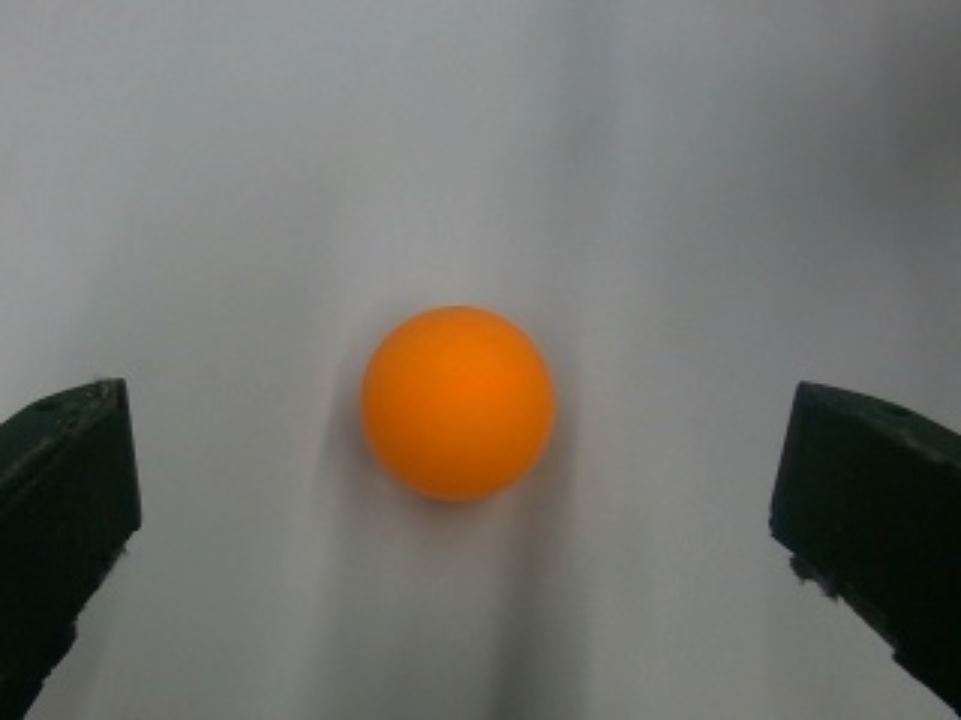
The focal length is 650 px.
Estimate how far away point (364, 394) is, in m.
0.129
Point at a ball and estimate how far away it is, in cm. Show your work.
Location: (457, 403)
Endpoints: (361, 405), (557, 405)
Size in pixels = 557 − 361 = 196 px
Real size ≈ 3.9 cm
Distance = focal length × real size / size in pixels = 650 × 3.9 / 196 = 12.9 cm
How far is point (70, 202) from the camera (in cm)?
19.0
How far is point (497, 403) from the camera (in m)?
0.121
